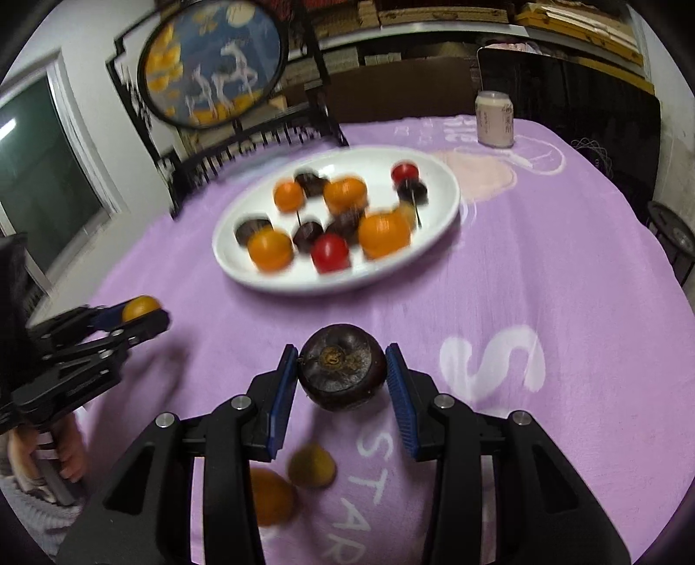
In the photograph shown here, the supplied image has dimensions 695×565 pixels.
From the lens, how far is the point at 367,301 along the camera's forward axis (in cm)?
19.8

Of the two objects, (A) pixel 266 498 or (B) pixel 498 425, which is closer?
(B) pixel 498 425

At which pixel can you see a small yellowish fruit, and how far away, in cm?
(312, 467), 10.8 cm

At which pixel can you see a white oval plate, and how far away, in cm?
[439,173], 25.4 cm

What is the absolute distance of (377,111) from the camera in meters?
0.958

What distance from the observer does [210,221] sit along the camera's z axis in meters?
0.380

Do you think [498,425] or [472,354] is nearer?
[498,425]

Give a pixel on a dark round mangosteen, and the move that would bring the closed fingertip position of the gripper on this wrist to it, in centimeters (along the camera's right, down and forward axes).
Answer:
[341, 366], offset (-0.2, -0.1, -2.0)

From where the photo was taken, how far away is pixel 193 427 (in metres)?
0.066

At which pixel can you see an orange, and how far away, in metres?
(272,499), 0.093 metres

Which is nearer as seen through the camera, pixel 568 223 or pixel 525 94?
pixel 568 223

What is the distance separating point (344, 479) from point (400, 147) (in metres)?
0.453

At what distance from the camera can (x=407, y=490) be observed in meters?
0.103

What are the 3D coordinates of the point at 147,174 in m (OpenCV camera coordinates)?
(-1.039, -0.577, 1.039)

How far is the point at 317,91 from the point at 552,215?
1.501ft

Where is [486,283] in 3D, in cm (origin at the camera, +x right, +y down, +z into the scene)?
(10.5, 0.0, 17.7)

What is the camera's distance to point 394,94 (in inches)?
34.81

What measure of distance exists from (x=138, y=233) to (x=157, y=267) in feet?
3.580

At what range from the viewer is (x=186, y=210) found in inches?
18.96

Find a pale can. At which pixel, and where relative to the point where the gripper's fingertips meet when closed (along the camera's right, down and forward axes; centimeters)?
[494, 117], offset (22.9, -29.1, 17.4)

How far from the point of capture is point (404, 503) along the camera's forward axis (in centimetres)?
9.9

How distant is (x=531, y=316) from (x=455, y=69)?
1.077 meters
